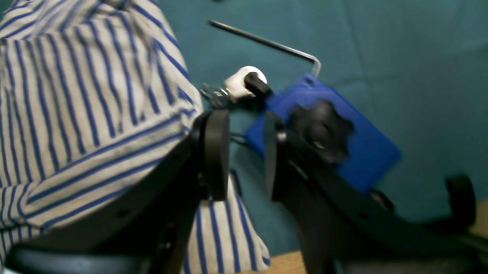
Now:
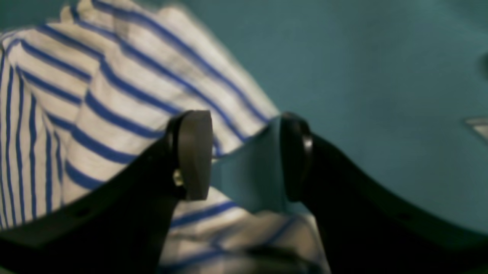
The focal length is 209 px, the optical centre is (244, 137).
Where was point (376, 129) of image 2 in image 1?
[177, 36]
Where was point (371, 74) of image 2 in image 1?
[168, 14]
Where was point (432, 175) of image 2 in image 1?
[203, 47]
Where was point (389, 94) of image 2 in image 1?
[177, 20]
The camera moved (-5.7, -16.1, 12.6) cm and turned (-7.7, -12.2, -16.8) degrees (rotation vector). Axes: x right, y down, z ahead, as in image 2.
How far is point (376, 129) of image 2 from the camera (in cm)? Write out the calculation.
In image 1: (177, 36)
Lens distortion: small
Corrected for the turn = (177, 36) rotated by (7.7, 12.2, 16.8) degrees = (257, -7)
Parallax in y = -7 − 129 = -136 px
Pixels from centre = -7 − 137 = -144 px
Depth = (focal length × move down − pixels from centre × move ahead) / parallax = (209 × (-16.1) − (-144) × 12.6) / (-136) = (-3364.9 − (-1814.4)) / (-136) = -1550.5 / (-136) = 11.4 cm
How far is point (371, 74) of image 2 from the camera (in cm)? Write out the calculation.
In image 1: (168, 14)
Lens distortion: small
Corrected for the turn = (168, 14) rotated by (7.7, 12.2, 16.8) degrees = (254, -33)
Parallax in x = 254 − 371 = -117 px
Pixels from centre = 254 − 244 = 10 px
Depth = (focal length × move right − pixels from centre × move ahead) / parallax = (209 × (-5.7) − 10 × 12.6) / (-117) = (-1191.3 − 126) / (-117) = -1317.3 / (-117) = 11.3 cm
